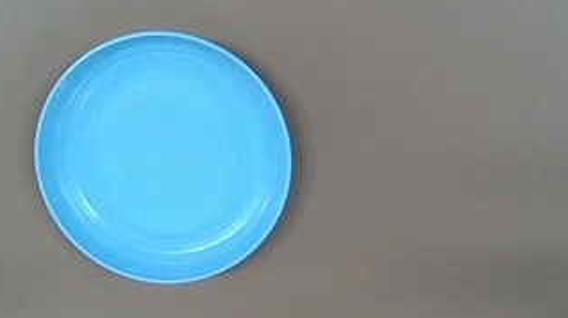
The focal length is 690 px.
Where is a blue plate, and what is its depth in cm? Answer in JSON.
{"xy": [163, 152], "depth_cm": 55.1}
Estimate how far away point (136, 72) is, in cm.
53.7
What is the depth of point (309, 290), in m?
0.578
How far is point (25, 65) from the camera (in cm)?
54.3
